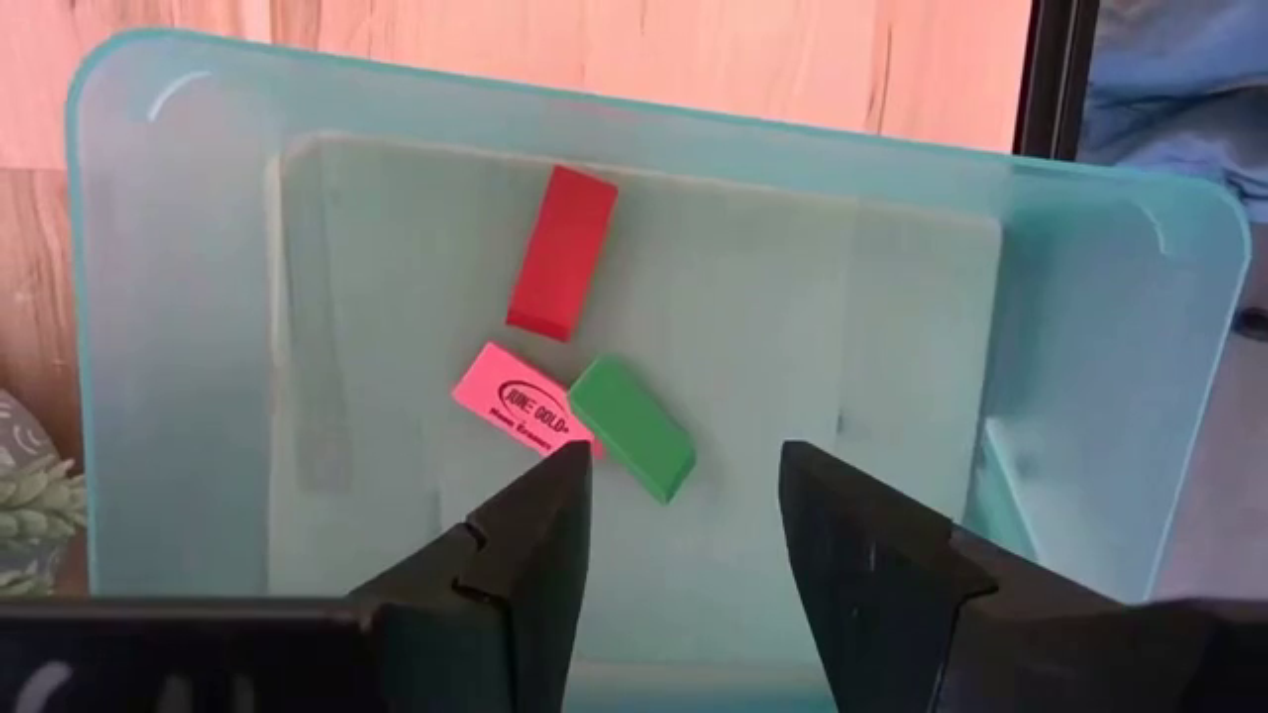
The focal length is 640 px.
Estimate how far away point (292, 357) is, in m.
0.205
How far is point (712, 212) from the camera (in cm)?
20.8
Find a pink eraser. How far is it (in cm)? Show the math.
Position in the image: (504, 389)
Edges: (470, 368), (602, 452)
Apparent span = sqrt((602 - 470)^2 + (452 - 368)^2) = 156 px
Physical span ≈ 5.2 cm
Distance = focal length * physical span / apparent span = 640 * 5.2 / 156 = 21.3 cm
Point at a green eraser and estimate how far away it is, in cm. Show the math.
Position in the image: (619, 408)
Edges: (585, 373), (682, 480)
Apparent span = sqrt((682 - 585)^2 + (480 - 373)^2) = 144 px
Physical span ≈ 4.7 cm
Distance = focal length * physical span / apparent span = 640 * 4.7 / 144 = 20.9 cm
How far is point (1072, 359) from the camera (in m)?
0.200
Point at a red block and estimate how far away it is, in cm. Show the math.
Position in the image: (565, 244)
Edges: (537, 331), (587, 176)
Apparent span = sqrt((587 - 537)^2 + (331 - 176)^2) = 163 px
Physical span ≈ 4.9 cm
Distance = focal length * physical span / apparent span = 640 * 4.9 / 163 = 19.2 cm
